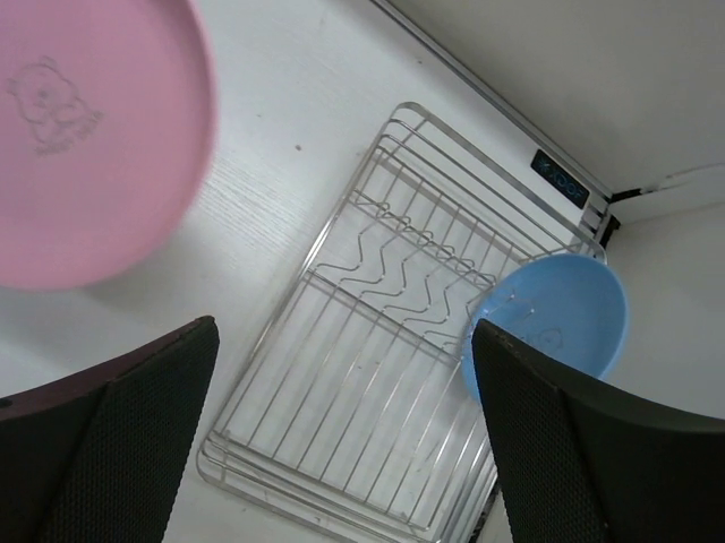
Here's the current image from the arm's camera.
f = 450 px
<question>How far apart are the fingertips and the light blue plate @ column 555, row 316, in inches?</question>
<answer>16.0</answer>
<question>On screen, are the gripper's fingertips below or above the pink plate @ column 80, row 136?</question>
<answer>below</answer>
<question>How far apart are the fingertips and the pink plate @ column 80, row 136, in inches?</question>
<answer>8.1</answer>
